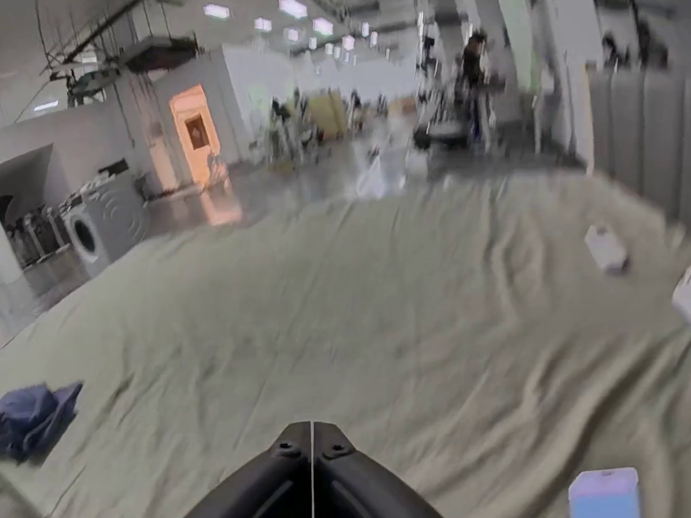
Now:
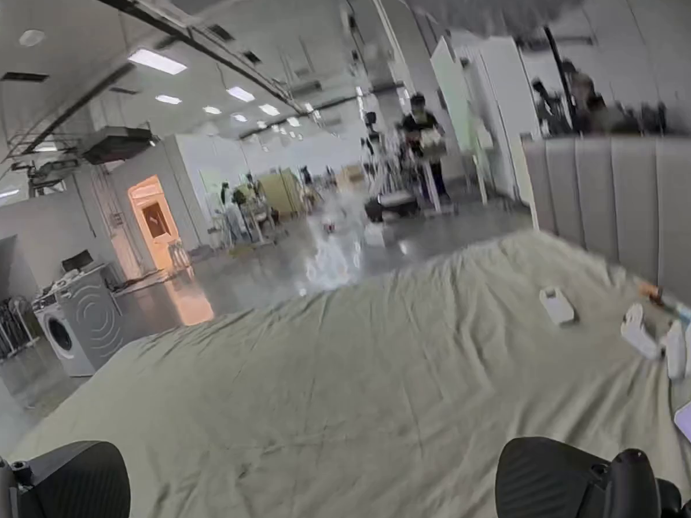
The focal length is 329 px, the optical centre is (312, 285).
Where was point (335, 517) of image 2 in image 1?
hidden
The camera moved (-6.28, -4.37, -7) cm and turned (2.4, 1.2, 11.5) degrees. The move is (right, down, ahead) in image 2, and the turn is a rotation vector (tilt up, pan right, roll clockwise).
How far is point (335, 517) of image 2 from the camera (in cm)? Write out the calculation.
In image 1: hidden, so can't triangulate
Estimated depth ~ 38.3 cm
